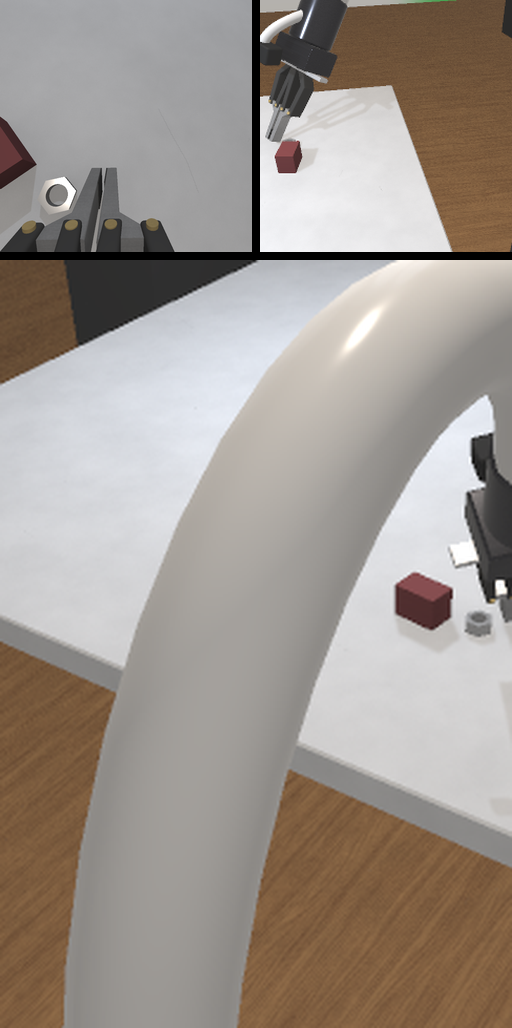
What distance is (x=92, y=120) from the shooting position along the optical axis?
14.0 centimetres

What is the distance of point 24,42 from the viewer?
14.9cm

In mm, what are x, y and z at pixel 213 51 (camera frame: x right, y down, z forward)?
(85, -73, 182)

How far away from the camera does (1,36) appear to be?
0.482ft

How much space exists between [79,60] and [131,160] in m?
0.092

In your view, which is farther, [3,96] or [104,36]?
[104,36]

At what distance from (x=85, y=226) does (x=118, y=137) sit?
7.6 cm

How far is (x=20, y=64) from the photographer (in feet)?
0.468

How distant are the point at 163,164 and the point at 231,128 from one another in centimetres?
7.2

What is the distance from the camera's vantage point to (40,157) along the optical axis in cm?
12.5

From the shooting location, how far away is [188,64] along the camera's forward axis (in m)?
0.172

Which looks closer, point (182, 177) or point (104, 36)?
point (182, 177)

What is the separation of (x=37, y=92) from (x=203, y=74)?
5.64 inches

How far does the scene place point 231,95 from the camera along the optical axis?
0.170 m

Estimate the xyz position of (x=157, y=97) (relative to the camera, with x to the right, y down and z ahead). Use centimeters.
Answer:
(2.6, -2.4, 15.6)

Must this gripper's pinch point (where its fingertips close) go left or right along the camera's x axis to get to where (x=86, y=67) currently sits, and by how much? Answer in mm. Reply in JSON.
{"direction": "left", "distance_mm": 18}

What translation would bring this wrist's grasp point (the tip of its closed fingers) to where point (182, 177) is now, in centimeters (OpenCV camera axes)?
(5.6, 0.3, 1.8)

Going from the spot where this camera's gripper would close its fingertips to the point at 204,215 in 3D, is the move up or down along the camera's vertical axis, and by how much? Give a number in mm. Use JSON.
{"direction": "down", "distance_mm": 29}

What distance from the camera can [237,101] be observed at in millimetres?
169

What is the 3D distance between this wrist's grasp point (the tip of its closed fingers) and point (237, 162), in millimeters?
108

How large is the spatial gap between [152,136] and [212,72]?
8.9 cm

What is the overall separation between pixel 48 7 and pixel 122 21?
0.216 feet

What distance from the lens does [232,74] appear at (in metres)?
0.178

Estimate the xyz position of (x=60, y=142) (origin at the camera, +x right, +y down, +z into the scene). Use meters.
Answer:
(-0.046, 0.012, 0.130)
